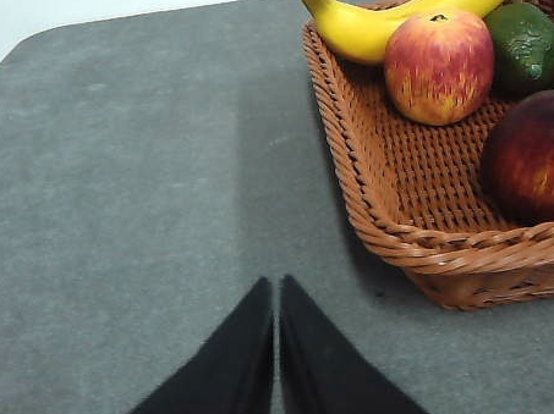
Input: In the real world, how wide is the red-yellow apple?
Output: 67 mm.
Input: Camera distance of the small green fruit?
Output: 362 mm.
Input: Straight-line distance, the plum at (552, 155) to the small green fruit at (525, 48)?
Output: 132 mm.
